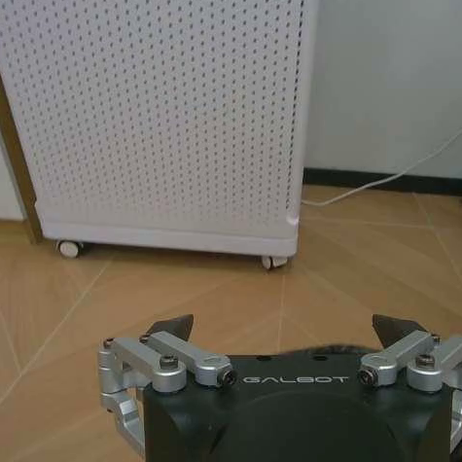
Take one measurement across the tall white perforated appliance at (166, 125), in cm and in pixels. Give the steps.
Actual size ≈ 54.4 cm
Edge pixels: (17, 125), (304, 125)
Size in the image = 304 - 17 = 287 px
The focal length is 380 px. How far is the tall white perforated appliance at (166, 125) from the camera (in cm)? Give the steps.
Distance from the camera = focal length · actual size / size in the image = 380 · 54.4 / 287 = 72.0 cm
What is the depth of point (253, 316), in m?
0.741
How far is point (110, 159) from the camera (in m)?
0.739
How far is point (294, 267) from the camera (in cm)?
88.3
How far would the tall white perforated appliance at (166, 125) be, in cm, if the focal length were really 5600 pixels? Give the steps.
Distance from the camera = focal length · actual size / size in the image = 5600 · 54.4 / 287 = 1061.5 cm
